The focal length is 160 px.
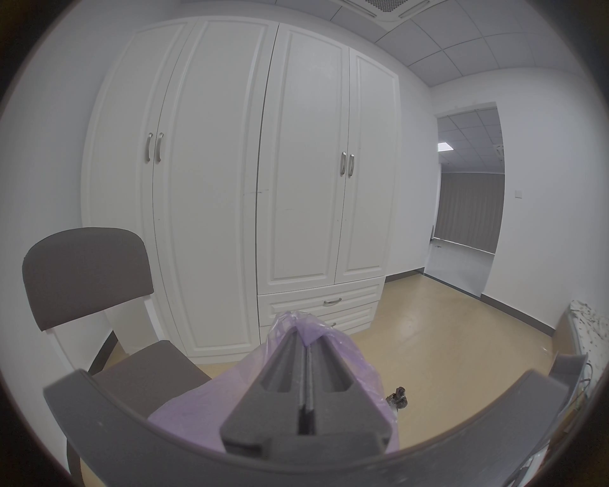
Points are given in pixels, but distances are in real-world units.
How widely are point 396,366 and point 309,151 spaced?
1.240m

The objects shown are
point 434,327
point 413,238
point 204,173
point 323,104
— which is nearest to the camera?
point 204,173

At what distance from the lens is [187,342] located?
2.068ft

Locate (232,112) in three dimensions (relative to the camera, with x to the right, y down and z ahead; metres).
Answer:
(-0.270, -0.495, 0.483)

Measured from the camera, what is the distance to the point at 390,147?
0.782 meters

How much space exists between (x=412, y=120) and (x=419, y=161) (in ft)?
1.677

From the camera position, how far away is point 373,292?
39.07 inches

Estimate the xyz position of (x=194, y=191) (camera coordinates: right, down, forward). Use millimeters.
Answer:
(-399, -190, 514)

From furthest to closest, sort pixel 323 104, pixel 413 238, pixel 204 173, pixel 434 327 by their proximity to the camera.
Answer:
1. pixel 413 238
2. pixel 434 327
3. pixel 323 104
4. pixel 204 173

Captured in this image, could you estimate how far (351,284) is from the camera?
896mm

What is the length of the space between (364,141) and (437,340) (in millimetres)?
1426

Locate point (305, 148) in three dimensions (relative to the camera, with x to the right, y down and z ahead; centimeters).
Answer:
(0.7, -39.8, 62.4)

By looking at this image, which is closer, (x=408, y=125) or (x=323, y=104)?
(x=323, y=104)

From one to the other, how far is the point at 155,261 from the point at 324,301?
2.657 ft

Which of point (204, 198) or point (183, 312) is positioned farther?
point (183, 312)

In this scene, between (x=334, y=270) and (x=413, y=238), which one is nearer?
(x=334, y=270)

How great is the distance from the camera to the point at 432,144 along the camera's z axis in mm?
1686

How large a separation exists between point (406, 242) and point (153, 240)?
7.562 ft

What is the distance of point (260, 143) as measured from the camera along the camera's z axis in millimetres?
557

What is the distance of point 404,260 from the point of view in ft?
6.369

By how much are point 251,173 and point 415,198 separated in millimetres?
1963

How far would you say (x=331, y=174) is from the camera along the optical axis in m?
0.695

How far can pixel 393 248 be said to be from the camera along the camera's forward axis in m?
1.781
